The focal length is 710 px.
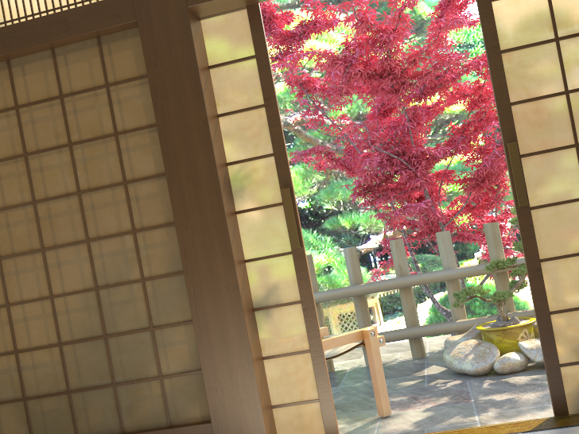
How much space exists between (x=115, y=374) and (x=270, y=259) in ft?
3.25

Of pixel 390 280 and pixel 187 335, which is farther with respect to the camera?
pixel 390 280

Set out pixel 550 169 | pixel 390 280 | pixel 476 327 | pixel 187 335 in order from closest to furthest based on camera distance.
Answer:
pixel 550 169 → pixel 187 335 → pixel 476 327 → pixel 390 280

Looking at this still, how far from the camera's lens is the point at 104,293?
3594mm

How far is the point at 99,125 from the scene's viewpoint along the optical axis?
361 cm

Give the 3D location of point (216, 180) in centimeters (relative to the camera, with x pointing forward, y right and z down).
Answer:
(339, -35, -18)

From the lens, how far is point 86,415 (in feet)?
11.8

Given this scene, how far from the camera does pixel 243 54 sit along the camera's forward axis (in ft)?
11.8

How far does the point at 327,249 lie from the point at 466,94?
11.3ft

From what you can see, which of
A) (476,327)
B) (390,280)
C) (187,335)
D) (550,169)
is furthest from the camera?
(390,280)

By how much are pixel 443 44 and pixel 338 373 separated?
2838mm

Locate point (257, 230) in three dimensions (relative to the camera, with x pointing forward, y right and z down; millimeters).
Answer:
(3558, -162, 67)

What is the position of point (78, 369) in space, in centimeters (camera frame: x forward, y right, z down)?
(362, -109, 78)

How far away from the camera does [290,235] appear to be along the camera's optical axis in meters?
3.47

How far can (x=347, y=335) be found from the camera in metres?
4.19

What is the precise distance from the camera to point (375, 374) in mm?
4195

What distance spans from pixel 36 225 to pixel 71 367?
758 mm

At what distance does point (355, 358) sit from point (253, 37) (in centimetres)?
429

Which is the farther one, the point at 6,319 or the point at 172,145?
the point at 6,319

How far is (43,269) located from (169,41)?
133cm

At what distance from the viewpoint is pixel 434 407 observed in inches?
166

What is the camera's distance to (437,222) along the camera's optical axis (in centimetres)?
642

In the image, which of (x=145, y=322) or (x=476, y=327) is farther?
(x=476, y=327)
